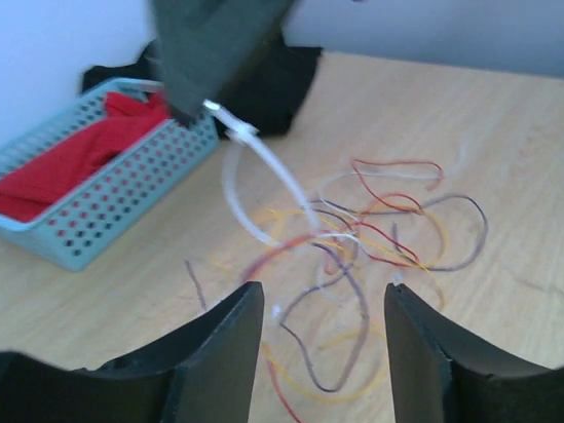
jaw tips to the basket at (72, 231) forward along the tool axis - 20.6 centimetres
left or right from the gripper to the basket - Left
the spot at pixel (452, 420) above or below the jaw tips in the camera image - Below
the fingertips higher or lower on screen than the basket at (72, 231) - Lower
